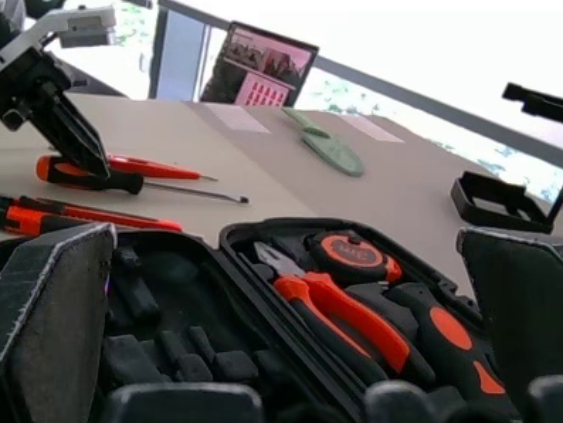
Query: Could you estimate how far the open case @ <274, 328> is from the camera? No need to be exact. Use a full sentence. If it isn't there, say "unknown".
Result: The distance between the camera and the open case @ <274, 328> comes out to 11 inches.
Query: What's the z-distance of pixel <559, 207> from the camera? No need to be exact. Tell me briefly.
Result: Pixel <559, 207> lies at roughly 26 inches from the camera.
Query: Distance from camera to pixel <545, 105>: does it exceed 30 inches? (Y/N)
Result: N
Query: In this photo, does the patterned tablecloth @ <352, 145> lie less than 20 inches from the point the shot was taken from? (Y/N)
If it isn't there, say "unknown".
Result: unknown
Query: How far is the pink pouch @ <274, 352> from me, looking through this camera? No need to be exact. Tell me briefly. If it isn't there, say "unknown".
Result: unknown
